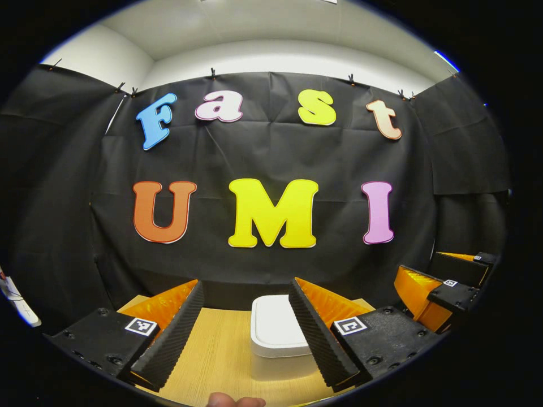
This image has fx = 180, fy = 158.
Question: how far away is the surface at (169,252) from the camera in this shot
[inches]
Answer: 24.2 inches

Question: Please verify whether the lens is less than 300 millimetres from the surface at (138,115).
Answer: no

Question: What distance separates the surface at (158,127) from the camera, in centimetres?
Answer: 67.6 centimetres

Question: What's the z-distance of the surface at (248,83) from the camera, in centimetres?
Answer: 75.0 centimetres

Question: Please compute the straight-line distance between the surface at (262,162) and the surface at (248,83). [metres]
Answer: 0.535 metres

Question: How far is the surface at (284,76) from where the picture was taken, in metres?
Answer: 0.769 metres

